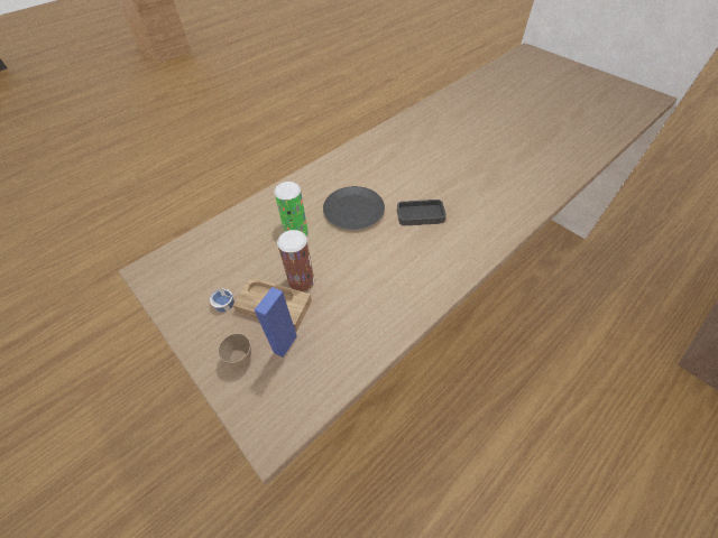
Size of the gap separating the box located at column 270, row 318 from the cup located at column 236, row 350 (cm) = 3
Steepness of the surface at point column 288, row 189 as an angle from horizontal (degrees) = 1
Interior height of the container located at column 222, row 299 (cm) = 2
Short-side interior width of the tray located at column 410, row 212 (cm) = 5
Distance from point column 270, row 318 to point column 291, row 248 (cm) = 14
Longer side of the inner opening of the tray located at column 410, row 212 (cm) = 10
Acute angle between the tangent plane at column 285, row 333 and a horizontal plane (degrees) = 90
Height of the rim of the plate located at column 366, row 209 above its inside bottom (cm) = 1
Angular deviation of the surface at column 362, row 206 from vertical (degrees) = 90
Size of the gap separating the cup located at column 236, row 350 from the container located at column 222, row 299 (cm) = 8
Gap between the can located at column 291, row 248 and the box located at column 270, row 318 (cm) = 9
